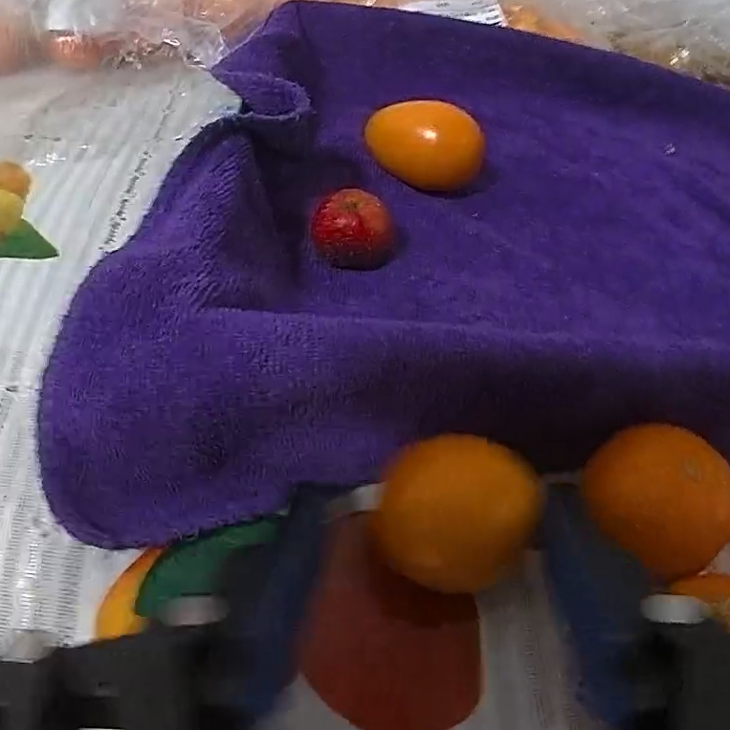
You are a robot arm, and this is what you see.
The oval orange fruit @ (425, 144) is at a depth of 188 millimetres.
distance from the oval orange fruit @ (425, 144) to the little red fruit @ (353, 228) is roughly 47 millimetres
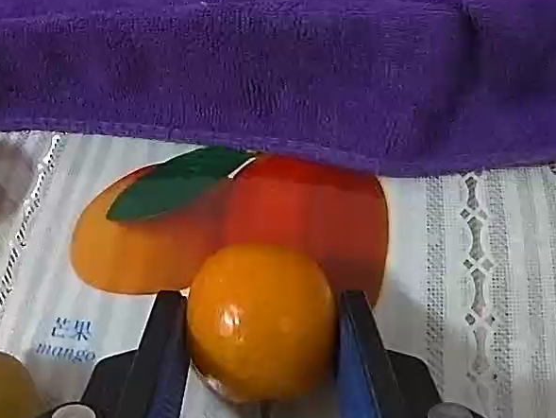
The orange is at a depth of 100 millimetres.
distance from the orange @ (261, 322) to the towel @ (155, 20) is roughly 84 millimetres
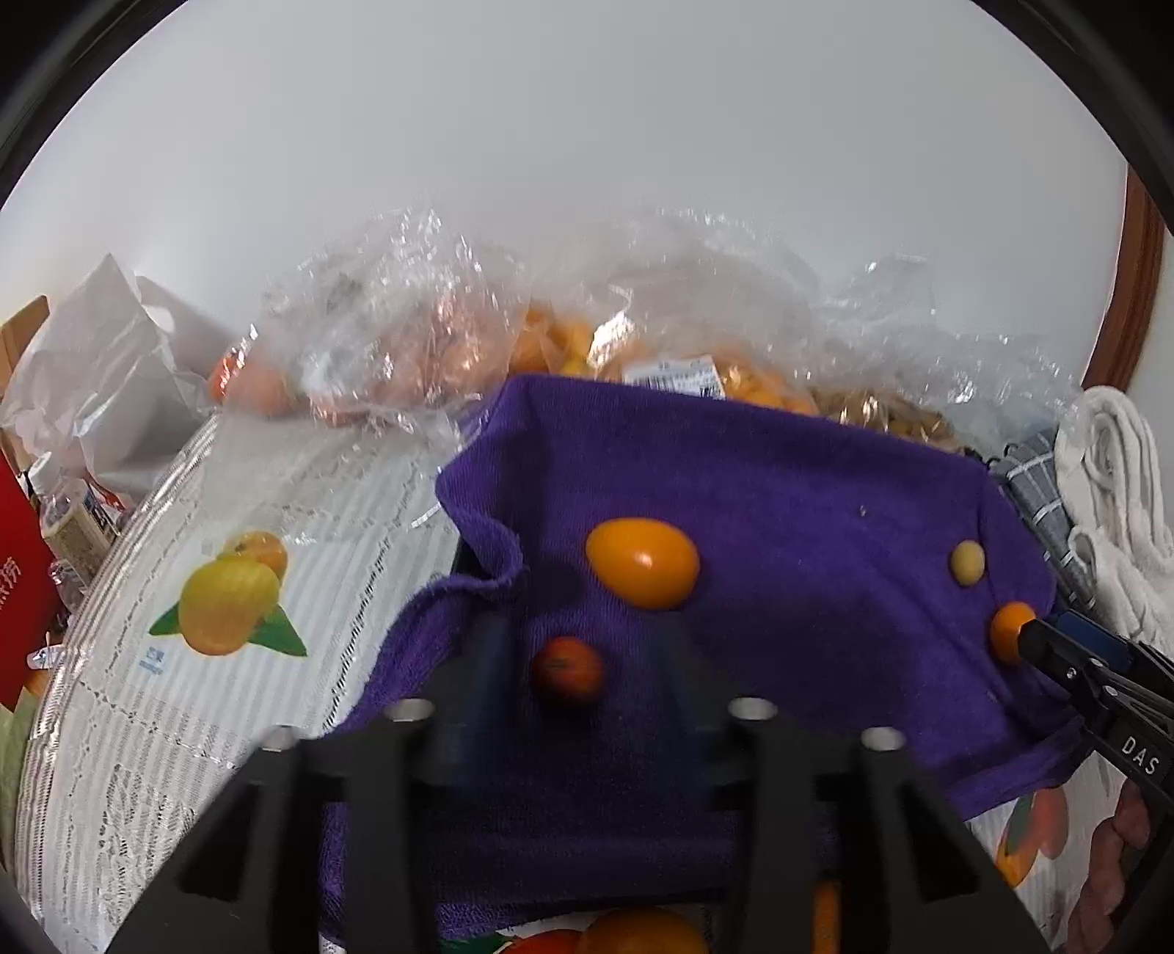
The oval orange kumquat is at a depth of 152 millimetres.
distance from the oval orange kumquat @ (642, 562) to the small red fruit @ (566, 672) is roughly 46 millimetres
